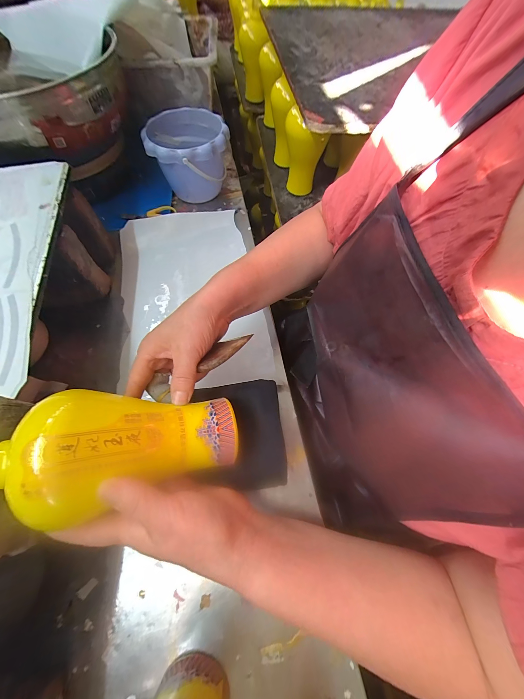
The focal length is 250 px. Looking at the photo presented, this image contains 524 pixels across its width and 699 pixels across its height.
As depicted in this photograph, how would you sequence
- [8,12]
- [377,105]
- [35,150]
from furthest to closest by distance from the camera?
1. [8,12]
2. [377,105]
3. [35,150]

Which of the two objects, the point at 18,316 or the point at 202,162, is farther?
the point at 202,162

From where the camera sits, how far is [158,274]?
0.449 meters

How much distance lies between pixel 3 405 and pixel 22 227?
24.9cm

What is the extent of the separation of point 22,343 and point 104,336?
150 mm

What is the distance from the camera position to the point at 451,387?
167mm

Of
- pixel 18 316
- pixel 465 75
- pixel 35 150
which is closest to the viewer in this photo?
pixel 465 75

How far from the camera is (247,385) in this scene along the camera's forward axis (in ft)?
1.026

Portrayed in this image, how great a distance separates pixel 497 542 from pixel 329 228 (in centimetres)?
32.2

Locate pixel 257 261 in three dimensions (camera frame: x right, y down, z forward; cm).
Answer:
(-0.5, -10.4, 29.1)

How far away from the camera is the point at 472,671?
17.6 cm

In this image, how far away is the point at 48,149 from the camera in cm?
39.1

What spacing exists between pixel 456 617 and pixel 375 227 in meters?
0.308

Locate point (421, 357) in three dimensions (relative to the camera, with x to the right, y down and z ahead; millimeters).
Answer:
(116, 6, 180)

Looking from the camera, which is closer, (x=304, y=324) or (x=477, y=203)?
(x=477, y=203)

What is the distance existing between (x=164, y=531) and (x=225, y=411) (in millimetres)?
102

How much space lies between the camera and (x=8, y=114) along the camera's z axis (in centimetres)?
34.0

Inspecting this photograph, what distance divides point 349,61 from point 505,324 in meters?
0.676

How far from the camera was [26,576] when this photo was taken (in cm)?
24.1

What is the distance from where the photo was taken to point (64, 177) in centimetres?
35.9

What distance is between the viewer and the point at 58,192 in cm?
34.4

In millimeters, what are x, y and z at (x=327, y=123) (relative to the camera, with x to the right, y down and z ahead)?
(105, -360, 394)

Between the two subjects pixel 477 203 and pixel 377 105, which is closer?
pixel 477 203
